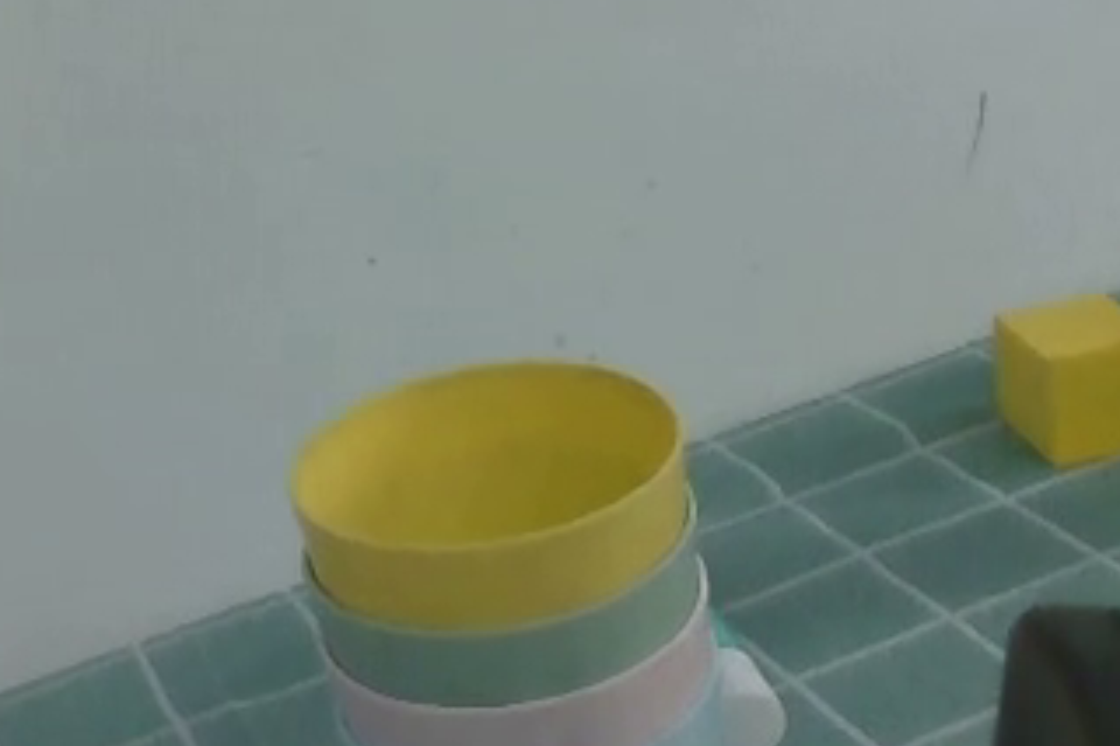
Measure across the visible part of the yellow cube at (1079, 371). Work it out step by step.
Real size ≈ 4.6 cm
Edges: (1067, 304), (1096, 455)
Size in the image = √((1096 − 1067)² + (455 − 304)²) = 154 px
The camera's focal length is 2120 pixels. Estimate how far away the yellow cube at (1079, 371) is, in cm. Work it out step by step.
Depth = focal length × real size / size in the image = 2120 × 4.6 / 154 = 63.3 cm
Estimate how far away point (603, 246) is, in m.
0.667
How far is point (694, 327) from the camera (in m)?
0.687
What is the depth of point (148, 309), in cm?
62.0
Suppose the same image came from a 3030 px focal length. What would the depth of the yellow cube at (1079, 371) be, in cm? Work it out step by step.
Depth = focal length × real size / size in the image = 3030 × 4.6 / 154 = 90.5 cm
